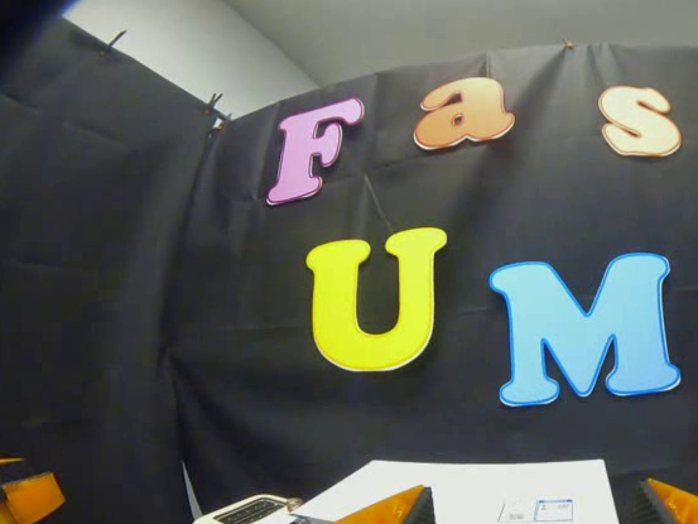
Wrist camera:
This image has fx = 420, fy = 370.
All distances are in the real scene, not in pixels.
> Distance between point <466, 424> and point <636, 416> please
31.7 centimetres or so.
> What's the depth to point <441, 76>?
Estimated at 90.9 centimetres.
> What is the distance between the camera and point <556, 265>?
I'd say 66.0 centimetres.
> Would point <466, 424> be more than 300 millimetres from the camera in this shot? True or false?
True.
